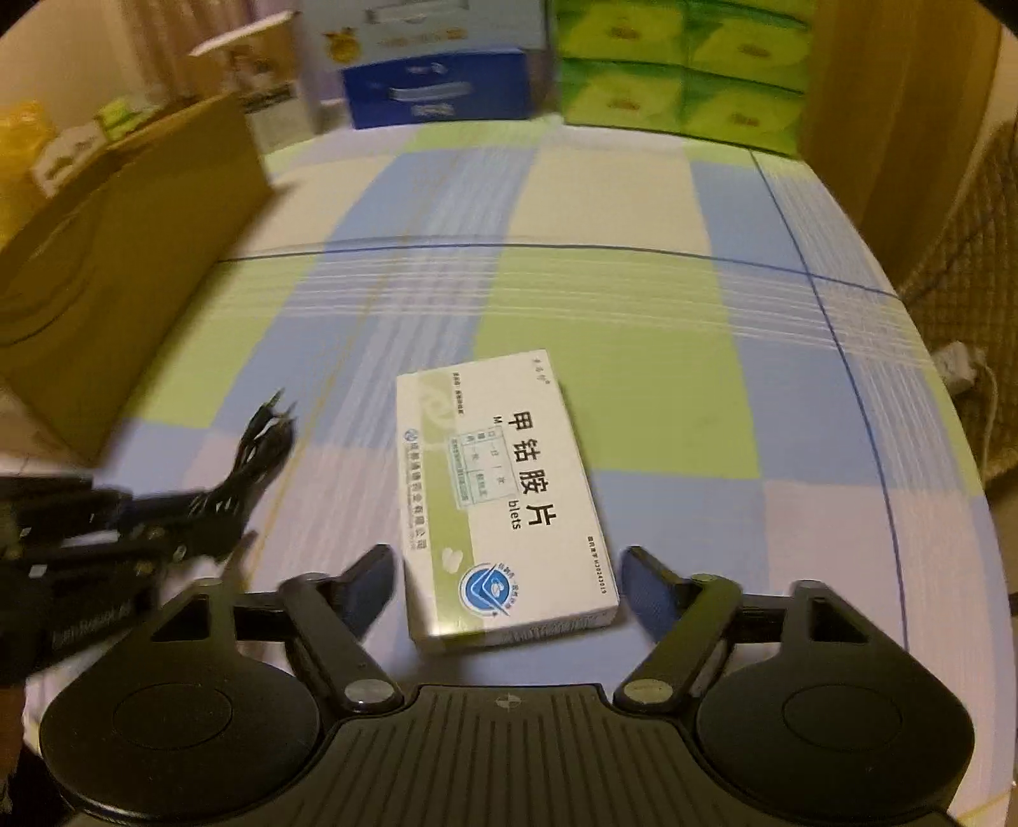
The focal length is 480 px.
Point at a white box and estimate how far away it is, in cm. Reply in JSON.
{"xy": [507, 558], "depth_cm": 14.4}
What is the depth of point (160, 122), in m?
0.312
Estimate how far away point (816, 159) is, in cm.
55.9
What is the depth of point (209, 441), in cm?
23.5
